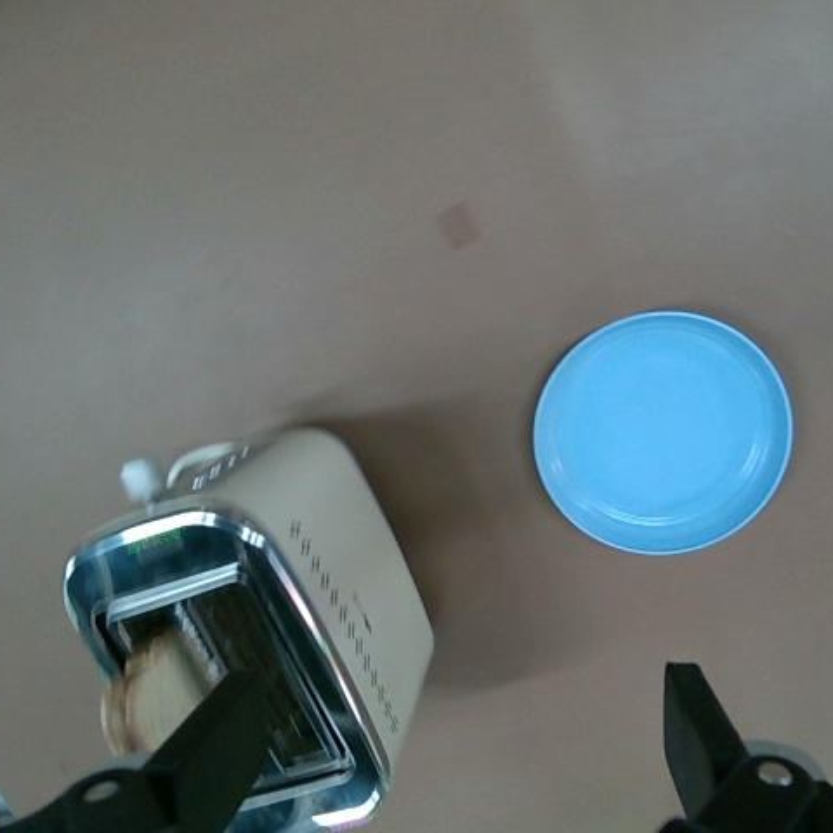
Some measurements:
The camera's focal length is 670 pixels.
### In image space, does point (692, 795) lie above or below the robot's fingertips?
below

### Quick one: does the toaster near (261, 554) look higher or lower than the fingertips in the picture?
higher

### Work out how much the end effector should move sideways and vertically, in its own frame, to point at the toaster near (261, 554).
0.140 m left, then 0.036 m down

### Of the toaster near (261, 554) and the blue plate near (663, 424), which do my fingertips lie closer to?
the toaster

